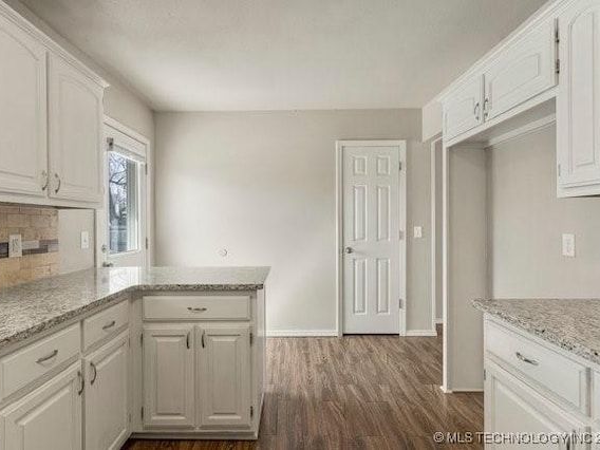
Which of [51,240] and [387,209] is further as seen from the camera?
[387,209]

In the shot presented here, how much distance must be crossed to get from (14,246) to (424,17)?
264cm

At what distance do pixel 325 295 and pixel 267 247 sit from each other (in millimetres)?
808

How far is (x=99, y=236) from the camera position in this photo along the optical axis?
2.83m

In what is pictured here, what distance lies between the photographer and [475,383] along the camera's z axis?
2.82 metres

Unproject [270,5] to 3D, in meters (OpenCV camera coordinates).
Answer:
(-0.16, -1.22, 2.11)

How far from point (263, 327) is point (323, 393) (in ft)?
2.36

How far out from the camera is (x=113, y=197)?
3194 millimetres

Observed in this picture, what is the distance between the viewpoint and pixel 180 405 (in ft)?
6.72

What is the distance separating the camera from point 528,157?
2429 mm

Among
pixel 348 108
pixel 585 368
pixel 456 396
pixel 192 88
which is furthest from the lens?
pixel 348 108

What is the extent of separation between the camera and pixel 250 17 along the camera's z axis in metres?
2.22

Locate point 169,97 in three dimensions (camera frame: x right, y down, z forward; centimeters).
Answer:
(-126, -123, 363)

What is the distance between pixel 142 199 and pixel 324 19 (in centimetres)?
252

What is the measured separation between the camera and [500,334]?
1.60 metres

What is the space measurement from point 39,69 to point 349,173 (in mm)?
2945

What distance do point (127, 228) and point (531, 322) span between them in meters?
3.25

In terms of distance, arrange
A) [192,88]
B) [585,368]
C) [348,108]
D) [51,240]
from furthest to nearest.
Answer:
[348,108]
[192,88]
[51,240]
[585,368]

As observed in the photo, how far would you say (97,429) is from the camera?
1.69 m

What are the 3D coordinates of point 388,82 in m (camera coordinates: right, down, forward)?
(0.76, -1.24, 3.33)

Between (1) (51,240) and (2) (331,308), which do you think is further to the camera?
(2) (331,308)

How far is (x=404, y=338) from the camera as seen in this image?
4012mm
